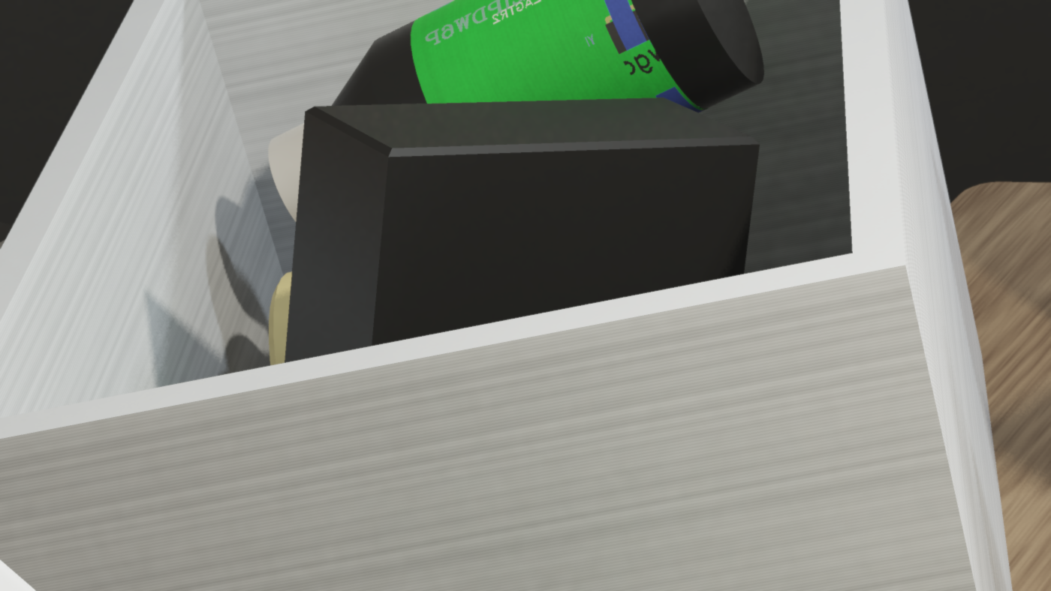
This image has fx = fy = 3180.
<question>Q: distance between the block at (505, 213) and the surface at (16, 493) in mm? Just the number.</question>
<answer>130</answer>
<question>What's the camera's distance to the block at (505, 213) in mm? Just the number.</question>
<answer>688</answer>
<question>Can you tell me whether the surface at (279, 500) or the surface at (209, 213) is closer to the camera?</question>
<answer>surface at (279, 500)</answer>
